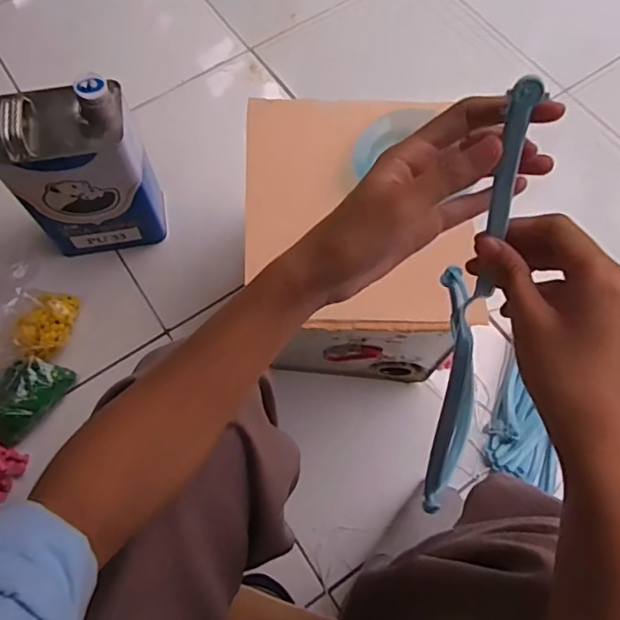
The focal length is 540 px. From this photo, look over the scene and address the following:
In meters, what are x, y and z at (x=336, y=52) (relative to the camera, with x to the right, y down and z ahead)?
(0.044, -0.450, 0.929)

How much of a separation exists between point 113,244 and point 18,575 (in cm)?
60.9

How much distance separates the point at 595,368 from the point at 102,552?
0.272m

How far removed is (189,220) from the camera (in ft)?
2.819

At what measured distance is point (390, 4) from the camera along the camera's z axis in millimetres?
913

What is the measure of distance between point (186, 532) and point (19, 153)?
1.559 feet

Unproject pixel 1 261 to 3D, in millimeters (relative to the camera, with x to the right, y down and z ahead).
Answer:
(-448, -71, 745)

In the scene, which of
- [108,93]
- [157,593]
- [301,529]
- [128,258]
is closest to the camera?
[157,593]

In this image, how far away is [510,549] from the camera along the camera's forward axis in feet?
1.142

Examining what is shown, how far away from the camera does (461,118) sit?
0.268 metres

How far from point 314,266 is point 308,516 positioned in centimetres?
49.5

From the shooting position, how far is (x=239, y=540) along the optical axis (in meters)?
0.383

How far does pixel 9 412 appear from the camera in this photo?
0.666 metres

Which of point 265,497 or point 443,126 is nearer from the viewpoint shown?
point 443,126

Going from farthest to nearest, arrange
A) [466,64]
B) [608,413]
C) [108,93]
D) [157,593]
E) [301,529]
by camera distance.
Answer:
[466,64] → [301,529] → [108,93] → [157,593] → [608,413]

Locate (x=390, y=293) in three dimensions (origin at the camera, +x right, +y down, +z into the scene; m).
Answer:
(0.101, -0.022, 0.708)

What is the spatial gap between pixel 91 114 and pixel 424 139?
1.581ft

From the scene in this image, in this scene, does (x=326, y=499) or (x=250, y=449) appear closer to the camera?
(x=250, y=449)

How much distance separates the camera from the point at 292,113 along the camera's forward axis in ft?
1.982

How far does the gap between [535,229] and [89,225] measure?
61.6cm

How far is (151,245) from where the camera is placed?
81.9 centimetres

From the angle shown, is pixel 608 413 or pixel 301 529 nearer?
pixel 608 413

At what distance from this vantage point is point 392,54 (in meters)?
0.912
